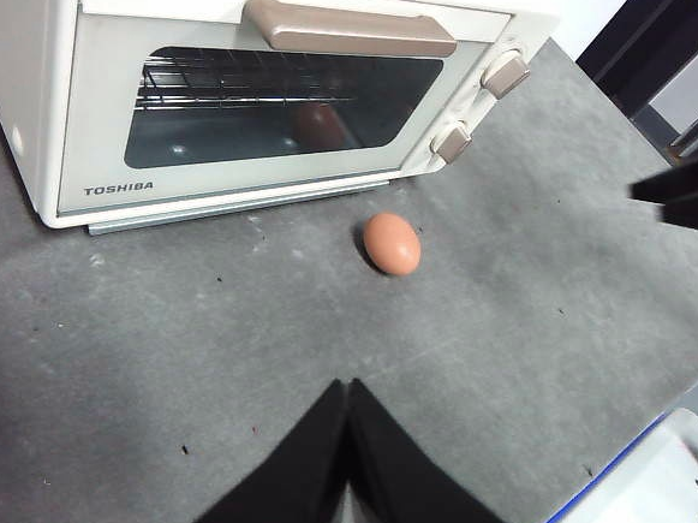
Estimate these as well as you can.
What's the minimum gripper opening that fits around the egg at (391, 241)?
I'd estimate 4.5 centimetres.
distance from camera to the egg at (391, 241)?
45.2 centimetres or so.
